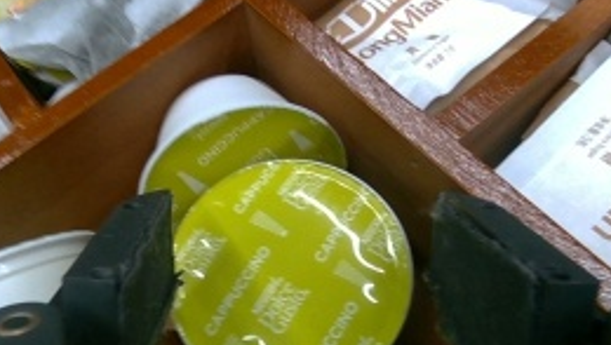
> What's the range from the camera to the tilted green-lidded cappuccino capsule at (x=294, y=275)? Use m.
0.104
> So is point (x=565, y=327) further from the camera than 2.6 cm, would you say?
Yes.
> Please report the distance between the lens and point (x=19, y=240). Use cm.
12.6
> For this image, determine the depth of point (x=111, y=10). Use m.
0.134
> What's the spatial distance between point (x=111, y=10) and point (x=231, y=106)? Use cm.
4.9
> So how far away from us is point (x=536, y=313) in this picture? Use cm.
6.3
